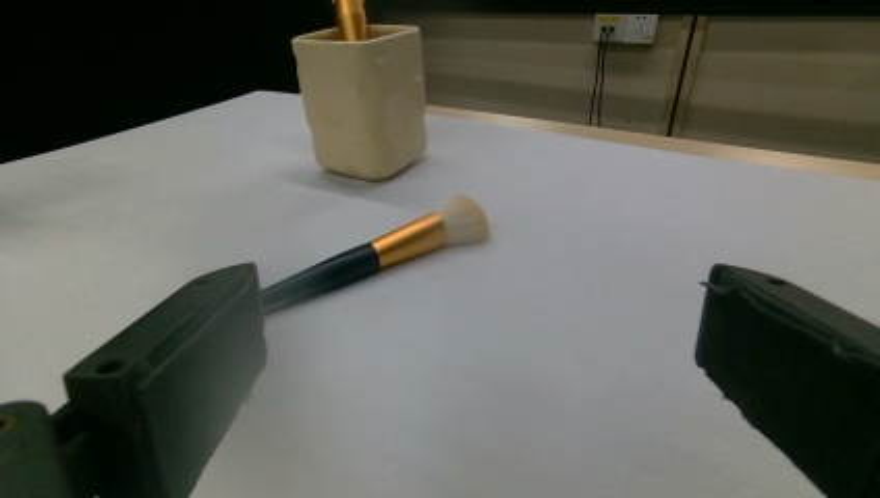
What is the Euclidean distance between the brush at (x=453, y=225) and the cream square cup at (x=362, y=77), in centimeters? Best guess: 13.2 cm.
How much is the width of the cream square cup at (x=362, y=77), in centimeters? Maybe 9.5 cm.
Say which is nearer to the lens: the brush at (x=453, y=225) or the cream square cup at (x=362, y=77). The brush sits closer.
